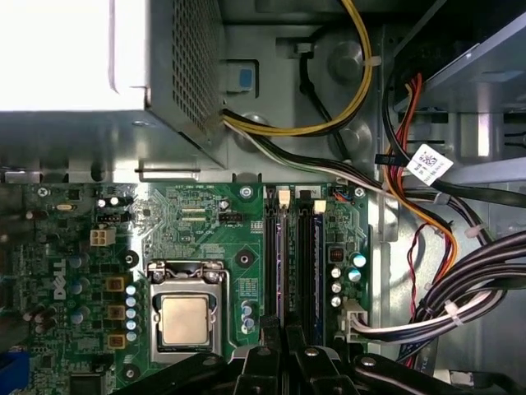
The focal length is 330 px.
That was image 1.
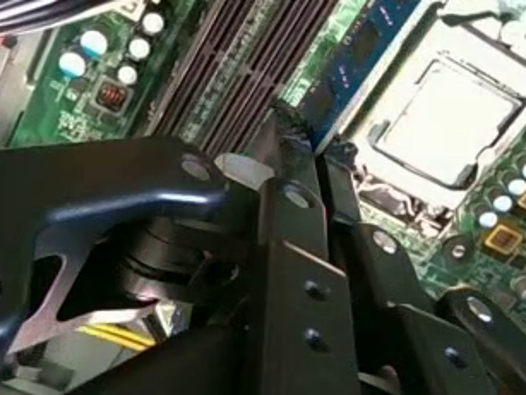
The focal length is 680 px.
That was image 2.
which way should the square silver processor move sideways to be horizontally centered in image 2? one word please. Left
